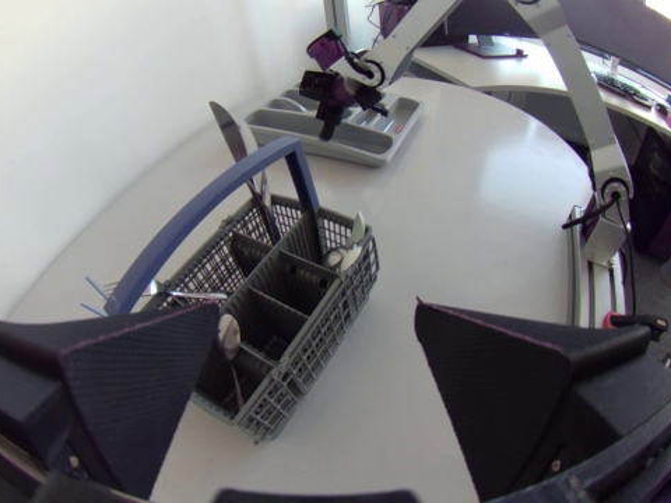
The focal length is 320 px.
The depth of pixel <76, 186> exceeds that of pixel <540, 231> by 7.8 centimeters.
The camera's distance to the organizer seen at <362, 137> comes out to 60.4 centimeters.
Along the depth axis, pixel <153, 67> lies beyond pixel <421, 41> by 21.0 centimeters.
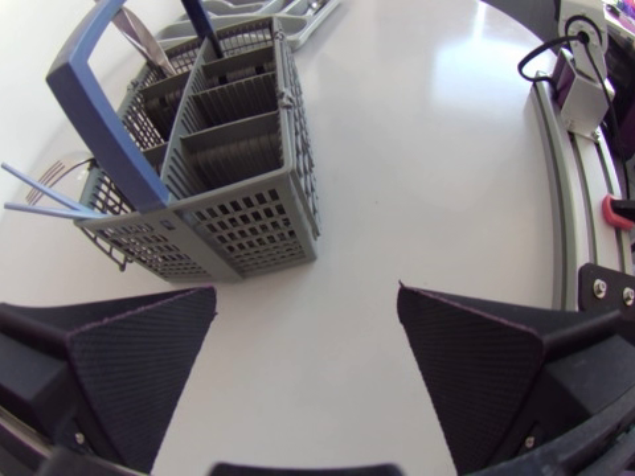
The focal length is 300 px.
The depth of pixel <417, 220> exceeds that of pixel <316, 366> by 4.1 centimeters.
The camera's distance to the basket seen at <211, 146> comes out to 18.8 centimeters.
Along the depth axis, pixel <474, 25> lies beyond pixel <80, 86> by 32.2 centimeters.
